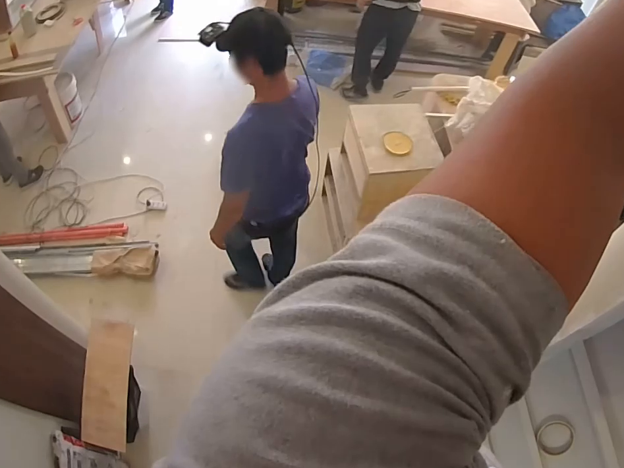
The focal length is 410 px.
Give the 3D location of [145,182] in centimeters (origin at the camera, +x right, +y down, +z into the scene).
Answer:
(-111.5, -29.7, 249.4)

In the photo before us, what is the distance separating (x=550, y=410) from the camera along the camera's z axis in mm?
752

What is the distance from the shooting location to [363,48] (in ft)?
9.59

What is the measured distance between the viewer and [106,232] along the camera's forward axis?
93.50 inches

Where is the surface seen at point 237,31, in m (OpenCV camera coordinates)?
(-0.251, -0.576, 1.079)

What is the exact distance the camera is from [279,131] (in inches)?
49.73

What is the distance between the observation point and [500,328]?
0.14 m

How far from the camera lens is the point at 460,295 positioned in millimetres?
138

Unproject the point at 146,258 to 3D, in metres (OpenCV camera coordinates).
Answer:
(-1.004, 0.166, 2.286)

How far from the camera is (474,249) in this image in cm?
14.4

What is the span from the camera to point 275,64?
3.725 ft

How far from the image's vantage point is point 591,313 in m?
0.46
